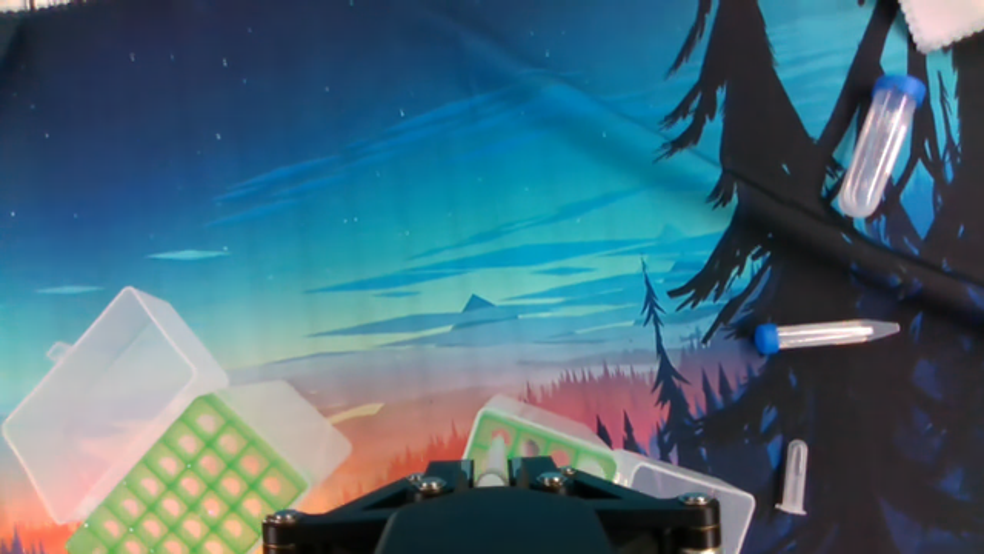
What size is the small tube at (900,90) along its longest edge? 0.108 m.
